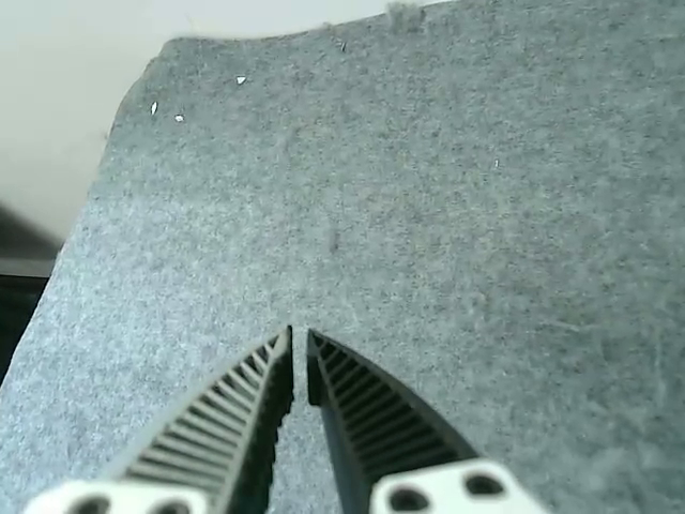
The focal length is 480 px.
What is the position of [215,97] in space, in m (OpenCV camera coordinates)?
(-0.100, -0.130, 0.386)

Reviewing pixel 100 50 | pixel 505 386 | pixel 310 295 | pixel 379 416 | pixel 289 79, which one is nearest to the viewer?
pixel 379 416

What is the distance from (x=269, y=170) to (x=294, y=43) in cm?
11.5

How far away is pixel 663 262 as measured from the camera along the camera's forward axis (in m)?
0.226

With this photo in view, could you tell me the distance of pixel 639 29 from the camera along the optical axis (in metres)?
0.277

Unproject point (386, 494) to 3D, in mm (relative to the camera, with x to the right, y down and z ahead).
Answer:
(7, 35, 73)

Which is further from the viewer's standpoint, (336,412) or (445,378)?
(445,378)

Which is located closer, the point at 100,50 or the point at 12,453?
the point at 12,453

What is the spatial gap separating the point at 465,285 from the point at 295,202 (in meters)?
0.126

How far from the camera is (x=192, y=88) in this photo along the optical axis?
0.401 metres

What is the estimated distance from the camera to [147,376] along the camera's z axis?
31.3 centimetres

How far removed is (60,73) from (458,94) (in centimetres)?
45.8

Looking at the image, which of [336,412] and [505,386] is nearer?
[336,412]

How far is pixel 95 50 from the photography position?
19.55 inches

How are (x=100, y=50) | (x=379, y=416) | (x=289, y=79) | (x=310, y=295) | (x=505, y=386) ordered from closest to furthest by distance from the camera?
(x=379, y=416) → (x=505, y=386) → (x=310, y=295) → (x=289, y=79) → (x=100, y=50)

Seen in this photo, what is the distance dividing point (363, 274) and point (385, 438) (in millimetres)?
191

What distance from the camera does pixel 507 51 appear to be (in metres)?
0.305

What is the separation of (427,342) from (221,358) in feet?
0.420

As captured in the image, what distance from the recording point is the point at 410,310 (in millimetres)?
263

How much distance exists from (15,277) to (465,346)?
3.328ft

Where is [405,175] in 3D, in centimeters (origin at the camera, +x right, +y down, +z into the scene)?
(3.9, -5.3, 29.5)

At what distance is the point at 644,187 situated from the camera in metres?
0.241

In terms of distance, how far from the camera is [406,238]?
0.279m
